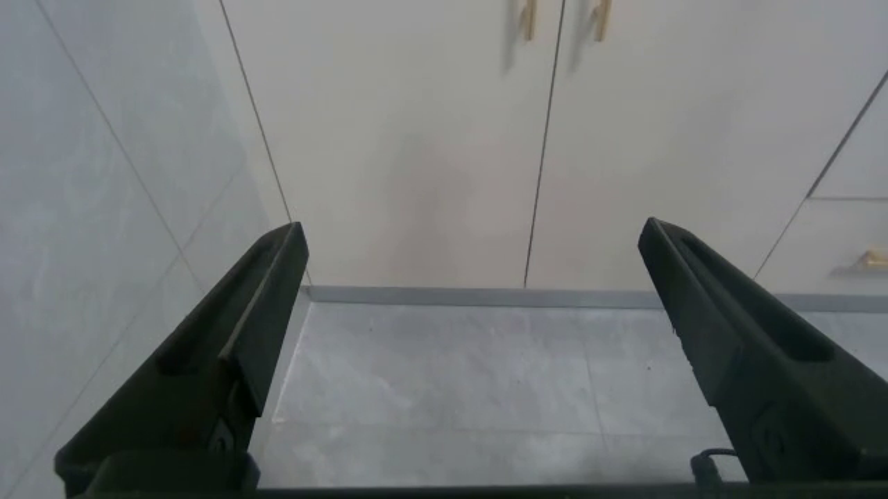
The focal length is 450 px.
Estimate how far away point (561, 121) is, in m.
0.627
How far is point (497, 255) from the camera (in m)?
0.803
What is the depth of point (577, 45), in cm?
55.7
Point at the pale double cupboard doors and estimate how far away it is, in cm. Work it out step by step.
Pixel: (415, 139)
Endpoints: (269, 144), (835, 144)
Size in the image = 835 - 269 = 566 px
Physical size: about 83.9 cm
Distance from the camera = focal length * physical size / size in the image = 450 * 83.9 / 566 = 66.7 cm
